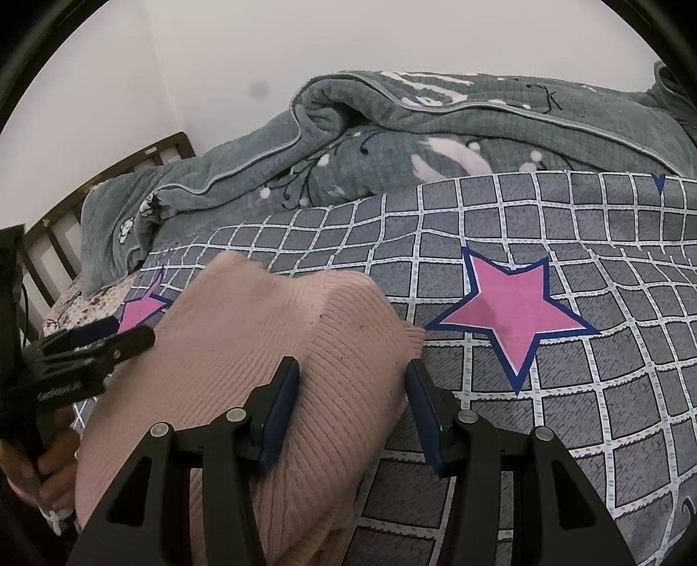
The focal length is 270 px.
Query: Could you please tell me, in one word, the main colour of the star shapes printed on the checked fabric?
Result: Pink
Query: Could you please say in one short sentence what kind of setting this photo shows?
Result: It shows a bed indoors, next to a plain pale wall.
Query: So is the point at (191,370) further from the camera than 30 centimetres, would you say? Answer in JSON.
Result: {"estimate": false}
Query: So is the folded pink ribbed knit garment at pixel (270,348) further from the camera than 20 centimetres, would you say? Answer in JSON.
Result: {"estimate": false}
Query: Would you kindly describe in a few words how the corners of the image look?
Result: Dark, with rounded vignetting
